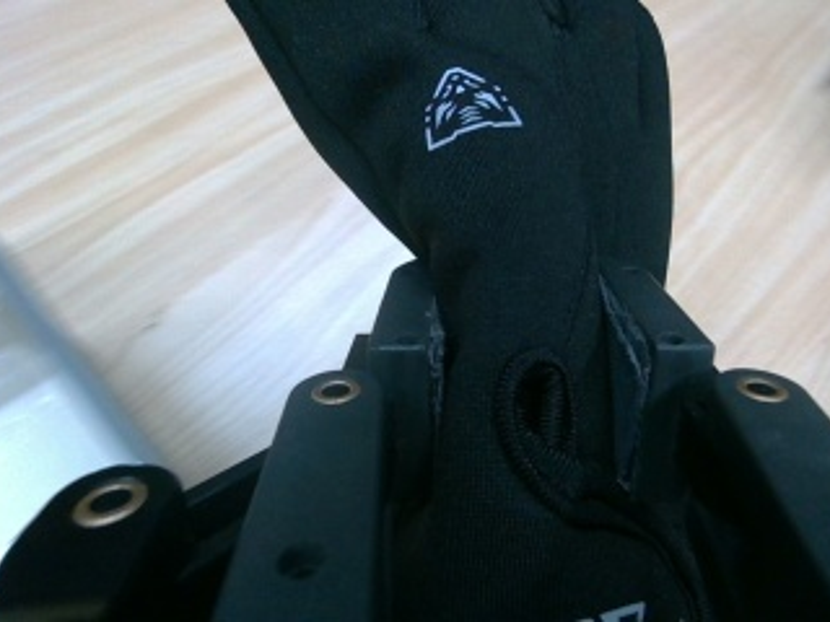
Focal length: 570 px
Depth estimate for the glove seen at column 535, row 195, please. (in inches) 3.7 inches or so.
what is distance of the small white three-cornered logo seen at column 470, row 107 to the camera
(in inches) Maybe 3.9 inches.
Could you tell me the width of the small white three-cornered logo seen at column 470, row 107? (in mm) It's about 15 millimetres across.
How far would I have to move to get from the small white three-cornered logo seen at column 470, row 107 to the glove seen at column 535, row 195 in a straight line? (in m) Around 0.020 metres.
